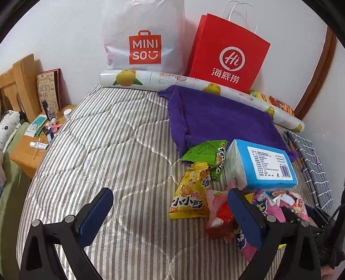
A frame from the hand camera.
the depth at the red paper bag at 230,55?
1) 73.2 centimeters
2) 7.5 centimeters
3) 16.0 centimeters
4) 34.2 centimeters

4

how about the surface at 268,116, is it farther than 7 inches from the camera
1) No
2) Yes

2

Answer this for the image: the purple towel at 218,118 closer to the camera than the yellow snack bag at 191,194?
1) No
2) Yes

1

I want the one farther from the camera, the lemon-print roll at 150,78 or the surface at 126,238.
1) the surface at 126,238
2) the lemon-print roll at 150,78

2

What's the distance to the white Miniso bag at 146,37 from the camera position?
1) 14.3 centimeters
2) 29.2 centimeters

2

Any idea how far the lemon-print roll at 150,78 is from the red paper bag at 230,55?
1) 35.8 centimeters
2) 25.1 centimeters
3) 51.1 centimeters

2

